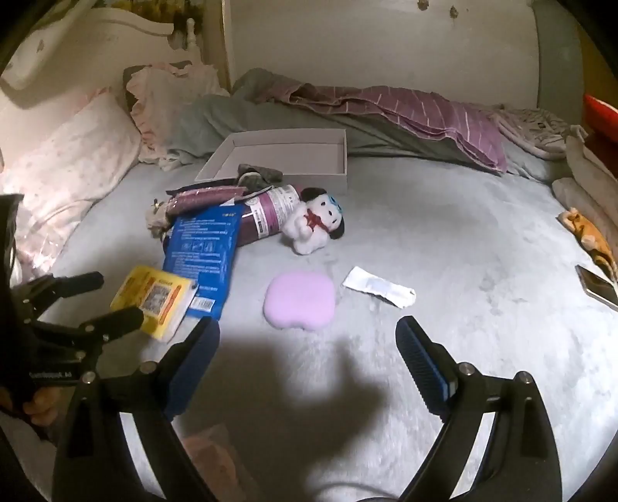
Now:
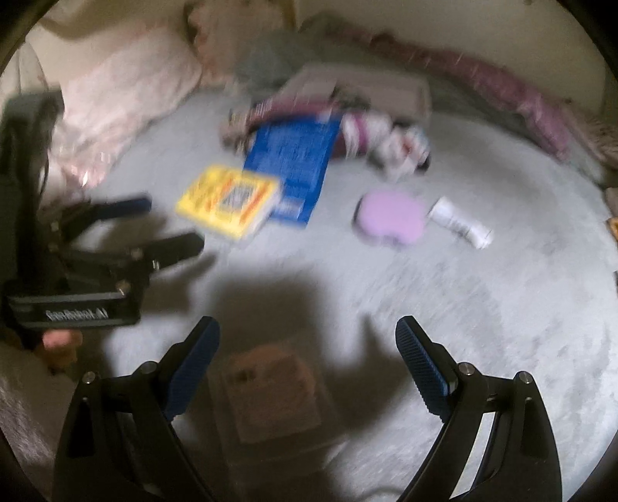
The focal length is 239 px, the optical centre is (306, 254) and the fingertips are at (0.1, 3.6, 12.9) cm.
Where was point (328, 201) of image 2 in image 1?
[240, 291]
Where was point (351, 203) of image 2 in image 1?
[262, 289]
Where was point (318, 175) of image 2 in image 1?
[225, 269]
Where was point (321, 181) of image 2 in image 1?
[229, 274]
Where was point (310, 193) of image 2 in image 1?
[220, 287]
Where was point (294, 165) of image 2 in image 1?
[204, 260]
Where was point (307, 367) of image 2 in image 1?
[226, 454]
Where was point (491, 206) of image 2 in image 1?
[418, 255]
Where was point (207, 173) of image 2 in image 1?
[134, 274]
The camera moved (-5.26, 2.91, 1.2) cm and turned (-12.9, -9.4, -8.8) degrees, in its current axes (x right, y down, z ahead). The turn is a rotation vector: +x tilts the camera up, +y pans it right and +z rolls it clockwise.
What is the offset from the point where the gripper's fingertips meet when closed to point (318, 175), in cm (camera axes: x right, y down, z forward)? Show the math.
In image 1: (225, 269)
Lens distortion: too large to triangulate
Depth ≈ 22.5 cm
Right of the camera ≈ 1.1 cm
Down from the camera ≈ -7.7 cm
From the fingertips = (right, down, depth) − fingertips = (1.1, -7.7, 22.5) − (0.1, 3.6, 12.9) = (1.0, -11.3, 9.6) cm
Between the fingers? no
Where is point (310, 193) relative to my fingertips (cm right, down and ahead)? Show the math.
In image 1: (220, 287)
Lens distortion: too large to triangulate
Depth ≈ 22.3 cm
Right of the camera ≈ 0.3 cm
Down from the camera ≈ -5.9 cm
From the fingertips = (right, down, depth) − fingertips = (0.3, -5.9, 22.3) − (0.1, 3.6, 12.9) = (0.2, -9.5, 9.4) cm
Between the fingers? no
